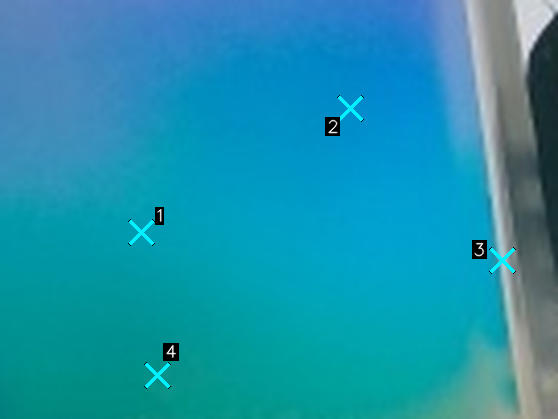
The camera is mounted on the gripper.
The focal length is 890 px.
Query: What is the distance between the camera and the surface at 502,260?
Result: about 84 millimetres
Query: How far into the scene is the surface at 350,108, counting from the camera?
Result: about 90 millimetres
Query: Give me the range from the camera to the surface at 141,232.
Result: about 83 millimetres
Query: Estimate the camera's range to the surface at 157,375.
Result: about 76 millimetres
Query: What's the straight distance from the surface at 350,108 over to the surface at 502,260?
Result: about 21 millimetres
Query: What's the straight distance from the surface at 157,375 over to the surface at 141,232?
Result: about 14 millimetres
